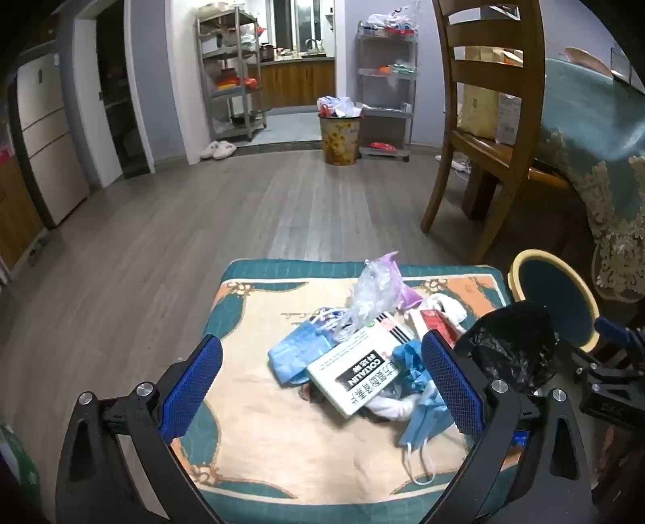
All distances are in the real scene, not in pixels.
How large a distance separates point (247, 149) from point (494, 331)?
6.227 ft

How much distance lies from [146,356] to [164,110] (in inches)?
66.97

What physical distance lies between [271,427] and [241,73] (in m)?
2.171

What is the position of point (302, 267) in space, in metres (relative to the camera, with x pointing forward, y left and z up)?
(0.413, 0.036, -0.002)

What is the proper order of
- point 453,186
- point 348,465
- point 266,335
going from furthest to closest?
point 453,186
point 266,335
point 348,465

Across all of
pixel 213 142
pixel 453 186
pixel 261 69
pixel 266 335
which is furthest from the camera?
pixel 261 69

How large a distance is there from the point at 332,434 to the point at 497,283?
0.374m

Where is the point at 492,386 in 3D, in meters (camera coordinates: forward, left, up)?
(0.062, -0.057, -0.041)

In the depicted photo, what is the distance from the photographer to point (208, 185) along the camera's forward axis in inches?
49.16

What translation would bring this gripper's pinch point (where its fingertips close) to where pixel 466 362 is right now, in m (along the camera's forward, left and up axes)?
(-0.053, -0.055, -0.002)

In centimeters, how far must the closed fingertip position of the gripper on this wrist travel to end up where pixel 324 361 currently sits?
13.8

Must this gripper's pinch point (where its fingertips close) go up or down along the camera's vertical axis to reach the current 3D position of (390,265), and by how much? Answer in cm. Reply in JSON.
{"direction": "up", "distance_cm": 3.6}

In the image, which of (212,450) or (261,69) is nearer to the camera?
(212,450)

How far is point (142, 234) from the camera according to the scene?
0.938 metres

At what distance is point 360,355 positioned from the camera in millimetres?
259

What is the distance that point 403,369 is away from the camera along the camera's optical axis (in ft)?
0.807

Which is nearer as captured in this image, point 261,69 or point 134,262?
point 134,262

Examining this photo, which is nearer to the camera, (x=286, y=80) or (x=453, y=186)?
(x=453, y=186)

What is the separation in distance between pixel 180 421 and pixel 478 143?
0.717 m

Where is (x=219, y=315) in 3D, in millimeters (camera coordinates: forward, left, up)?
(350, 160, -76)

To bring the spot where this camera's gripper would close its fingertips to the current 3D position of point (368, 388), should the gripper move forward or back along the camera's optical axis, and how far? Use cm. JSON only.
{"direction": "forward", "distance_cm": 10.1}

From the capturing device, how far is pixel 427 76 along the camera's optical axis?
45.64 inches

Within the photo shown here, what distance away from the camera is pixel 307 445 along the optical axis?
22.4 cm

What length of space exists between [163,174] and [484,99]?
1.999 metres

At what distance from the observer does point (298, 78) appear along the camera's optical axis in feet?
8.205

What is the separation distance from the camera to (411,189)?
1122mm

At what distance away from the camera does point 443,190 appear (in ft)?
2.448
